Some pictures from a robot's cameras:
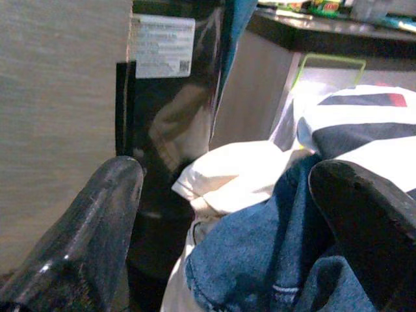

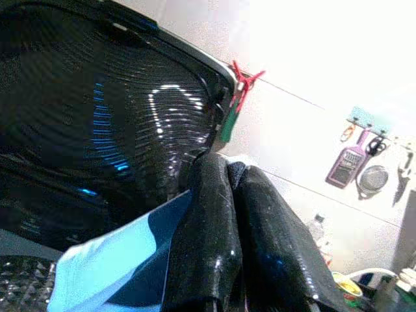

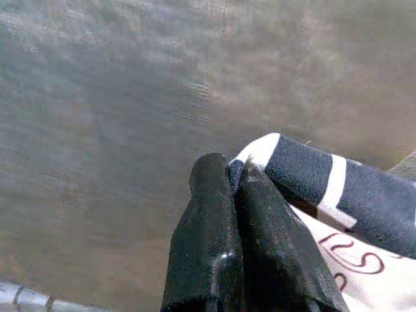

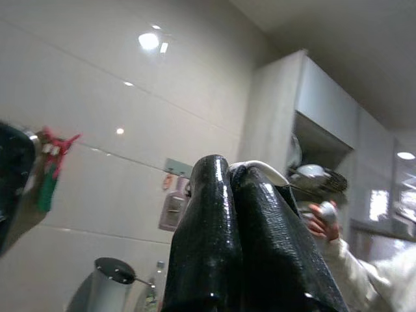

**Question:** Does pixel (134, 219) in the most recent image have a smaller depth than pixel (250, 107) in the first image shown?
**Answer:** Nope

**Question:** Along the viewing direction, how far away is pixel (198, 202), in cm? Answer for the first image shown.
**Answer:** 26.3 cm

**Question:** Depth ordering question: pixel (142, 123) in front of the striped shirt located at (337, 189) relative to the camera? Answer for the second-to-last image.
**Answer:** Nope

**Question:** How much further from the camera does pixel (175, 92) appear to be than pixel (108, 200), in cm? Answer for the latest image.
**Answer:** 16.4 cm

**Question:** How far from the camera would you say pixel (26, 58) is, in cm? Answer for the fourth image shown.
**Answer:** 78.9 cm

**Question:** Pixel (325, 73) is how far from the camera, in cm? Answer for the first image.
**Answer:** 57.0 cm

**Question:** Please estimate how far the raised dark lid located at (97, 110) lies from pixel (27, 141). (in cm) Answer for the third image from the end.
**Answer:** 13.6 cm

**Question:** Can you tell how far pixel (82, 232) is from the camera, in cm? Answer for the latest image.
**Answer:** 80.8 cm

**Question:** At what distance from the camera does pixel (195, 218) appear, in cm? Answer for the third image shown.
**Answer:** 6.3 cm

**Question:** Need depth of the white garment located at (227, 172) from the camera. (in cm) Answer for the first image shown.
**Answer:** 30.1 cm

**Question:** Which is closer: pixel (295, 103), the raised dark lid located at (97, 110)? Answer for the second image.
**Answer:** The raised dark lid located at (97, 110)

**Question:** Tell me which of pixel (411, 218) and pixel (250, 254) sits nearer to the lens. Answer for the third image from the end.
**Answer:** Pixel (250, 254)

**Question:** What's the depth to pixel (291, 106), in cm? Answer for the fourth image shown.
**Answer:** 103.6 cm

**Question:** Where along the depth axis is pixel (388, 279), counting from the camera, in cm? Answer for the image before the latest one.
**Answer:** 8.5 cm

